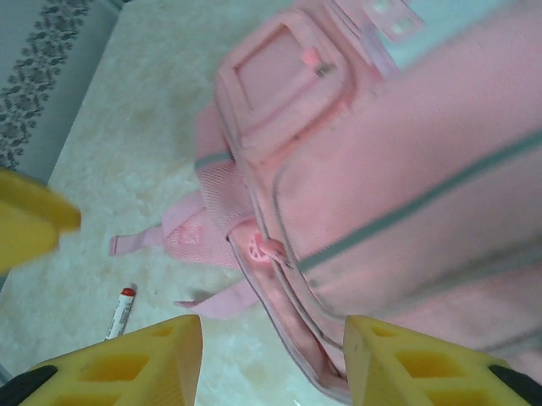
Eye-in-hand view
In terms of the image's left and right, which way does the strap at (238,298) go to reach the white marker at (127,296)?
1. right
2. left
Answer: 2
In the camera's frame, what displacement brings the grey trim strip at (529,143) to where the white marker at (127,296) is? Give left/right, up/down and forward/back.
1. 31.5 centimeters to the left / 14.4 centimeters up / 22.7 centimeters forward
2. 31.5 centimeters to the right / 14.4 centimeters up / 22.7 centimeters forward
3. 31.5 centimeters to the right / 14.4 centimeters down / 22.7 centimeters forward
4. 31.5 centimeters to the left / 14.4 centimeters down / 22.7 centimeters forward
Answer: 4
In image coordinates, must the strap at (238,298) move up or down to reach the grey trim strip at (529,143)?
1. down
2. up
Answer: 2
Toward the grey trim strip at (529,143): does the strap at (238,298) go closer to the camera or farther from the camera?
1. closer
2. farther
Answer: 1
